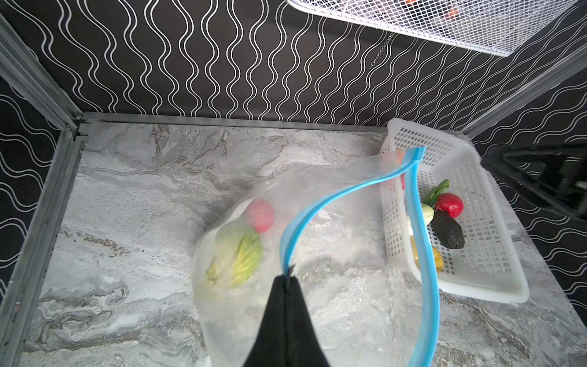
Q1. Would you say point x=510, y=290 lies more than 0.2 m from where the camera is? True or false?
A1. True.

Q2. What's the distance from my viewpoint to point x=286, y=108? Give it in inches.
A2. Around 21.4 in.

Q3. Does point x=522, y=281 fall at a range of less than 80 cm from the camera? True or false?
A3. True.

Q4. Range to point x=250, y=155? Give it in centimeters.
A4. Around 47.7 cm.

